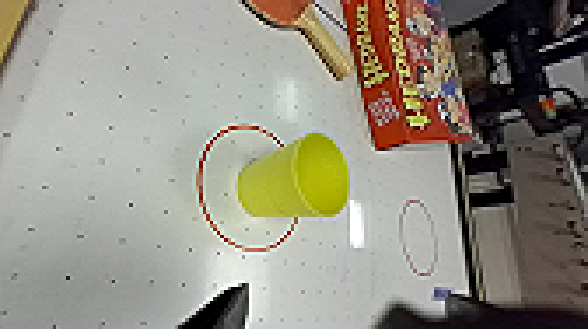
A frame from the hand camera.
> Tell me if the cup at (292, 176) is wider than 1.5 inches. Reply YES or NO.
YES
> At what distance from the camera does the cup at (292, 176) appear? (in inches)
9.5 inches
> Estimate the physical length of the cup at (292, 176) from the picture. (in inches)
3.9 inches
